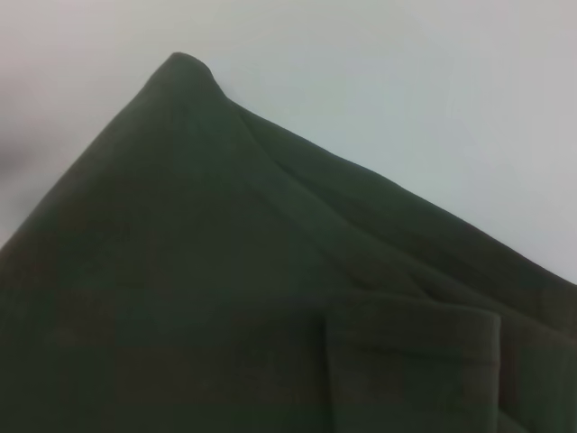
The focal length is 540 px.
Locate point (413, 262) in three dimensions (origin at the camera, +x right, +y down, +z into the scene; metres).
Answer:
(0.056, 0.021, 0.257)

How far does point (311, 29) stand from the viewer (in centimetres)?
30.2

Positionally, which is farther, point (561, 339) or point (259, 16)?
point (259, 16)

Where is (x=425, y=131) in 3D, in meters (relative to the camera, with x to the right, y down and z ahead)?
(0.070, -0.046, 0.292)

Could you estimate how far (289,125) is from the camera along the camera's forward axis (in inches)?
11.02

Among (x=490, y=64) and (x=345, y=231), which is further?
(x=490, y=64)

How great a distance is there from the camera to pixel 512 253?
0.27 metres

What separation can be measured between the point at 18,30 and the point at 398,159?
20.1cm

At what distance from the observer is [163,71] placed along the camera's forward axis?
10.51 inches

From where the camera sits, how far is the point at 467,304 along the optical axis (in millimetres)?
253

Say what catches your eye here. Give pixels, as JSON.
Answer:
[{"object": "shirt", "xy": [224, 271]}]

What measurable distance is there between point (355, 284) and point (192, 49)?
0.483ft

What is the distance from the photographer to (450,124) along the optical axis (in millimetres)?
296

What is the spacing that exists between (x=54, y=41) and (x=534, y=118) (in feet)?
0.84

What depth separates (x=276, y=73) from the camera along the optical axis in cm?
28.9

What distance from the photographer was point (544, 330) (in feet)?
0.83
